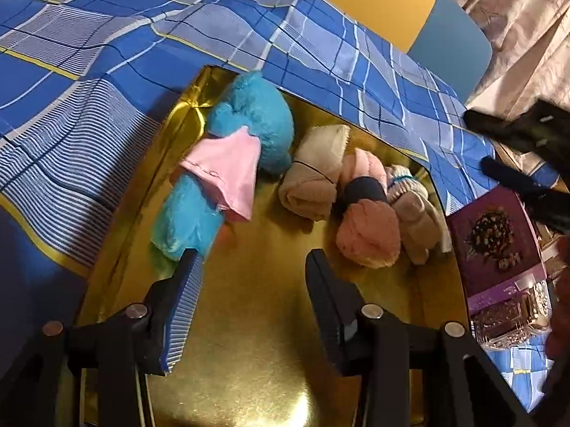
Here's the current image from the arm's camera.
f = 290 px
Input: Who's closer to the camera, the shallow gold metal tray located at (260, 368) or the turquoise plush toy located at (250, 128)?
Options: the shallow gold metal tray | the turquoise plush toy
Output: the shallow gold metal tray
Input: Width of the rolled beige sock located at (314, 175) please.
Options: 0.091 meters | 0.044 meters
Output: 0.044 meters
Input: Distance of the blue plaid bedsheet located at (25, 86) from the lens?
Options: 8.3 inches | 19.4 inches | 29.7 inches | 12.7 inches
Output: 8.3 inches
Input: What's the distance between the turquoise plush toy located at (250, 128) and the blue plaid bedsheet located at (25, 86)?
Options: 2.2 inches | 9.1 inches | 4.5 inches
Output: 9.1 inches
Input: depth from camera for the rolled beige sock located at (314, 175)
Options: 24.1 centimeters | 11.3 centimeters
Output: 24.1 centimeters
